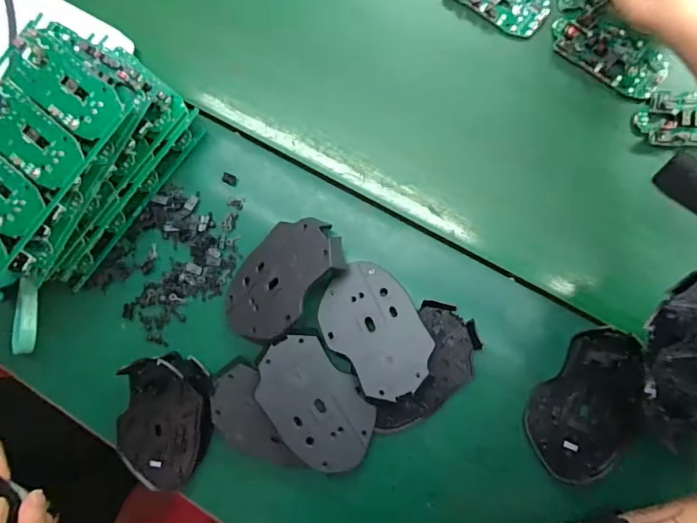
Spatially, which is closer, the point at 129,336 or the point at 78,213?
the point at 78,213

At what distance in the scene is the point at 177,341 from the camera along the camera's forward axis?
1.279 ft

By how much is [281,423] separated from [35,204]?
255 mm

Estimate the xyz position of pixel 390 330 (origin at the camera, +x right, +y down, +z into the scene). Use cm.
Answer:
(3.4, 5.5, 34.9)

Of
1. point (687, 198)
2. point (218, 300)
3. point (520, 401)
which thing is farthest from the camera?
point (218, 300)

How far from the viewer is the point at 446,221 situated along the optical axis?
1.235 ft

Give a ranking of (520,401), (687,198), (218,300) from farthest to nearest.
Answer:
(218,300) → (520,401) → (687,198)

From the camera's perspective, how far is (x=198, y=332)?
1.275 feet

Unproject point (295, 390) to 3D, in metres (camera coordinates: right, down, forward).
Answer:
(-0.043, 0.103, 0.350)

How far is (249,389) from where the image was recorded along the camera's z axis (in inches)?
14.05

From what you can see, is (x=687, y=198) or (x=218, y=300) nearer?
(x=687, y=198)

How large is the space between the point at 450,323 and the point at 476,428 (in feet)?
0.276

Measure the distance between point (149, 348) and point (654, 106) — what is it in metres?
0.479

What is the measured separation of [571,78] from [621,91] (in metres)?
0.041

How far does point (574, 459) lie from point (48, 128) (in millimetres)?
476

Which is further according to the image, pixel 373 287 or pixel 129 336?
pixel 129 336

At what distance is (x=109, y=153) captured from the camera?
0.356 meters

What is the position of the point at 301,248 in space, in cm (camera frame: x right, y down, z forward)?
(-3.9, -1.1, 36.0)

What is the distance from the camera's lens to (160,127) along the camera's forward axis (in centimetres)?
37.8

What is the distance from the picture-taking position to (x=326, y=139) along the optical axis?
398 mm

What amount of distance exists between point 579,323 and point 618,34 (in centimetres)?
24.7

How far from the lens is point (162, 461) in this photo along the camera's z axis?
1.221 ft

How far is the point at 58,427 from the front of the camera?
54.6cm
